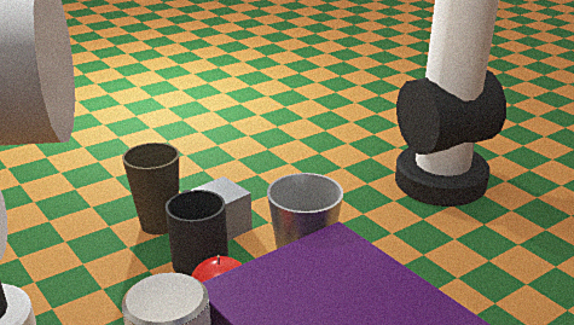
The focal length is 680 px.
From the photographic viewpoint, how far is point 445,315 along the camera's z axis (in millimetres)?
599

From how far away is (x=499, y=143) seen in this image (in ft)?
3.561

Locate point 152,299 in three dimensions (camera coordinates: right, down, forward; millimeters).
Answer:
(-116, 119, 591)

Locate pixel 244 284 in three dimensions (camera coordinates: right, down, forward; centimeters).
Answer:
(-4.0, 11.6, 64.1)

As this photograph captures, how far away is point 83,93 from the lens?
1.253 meters

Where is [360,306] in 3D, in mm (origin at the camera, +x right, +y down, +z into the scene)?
(67, 131, 612)

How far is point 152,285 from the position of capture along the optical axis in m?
0.607

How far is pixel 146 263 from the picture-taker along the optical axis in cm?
81.4

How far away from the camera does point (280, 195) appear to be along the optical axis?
2.586 ft

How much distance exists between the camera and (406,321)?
0.592m

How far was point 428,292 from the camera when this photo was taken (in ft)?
2.057

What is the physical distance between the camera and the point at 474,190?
2.999ft
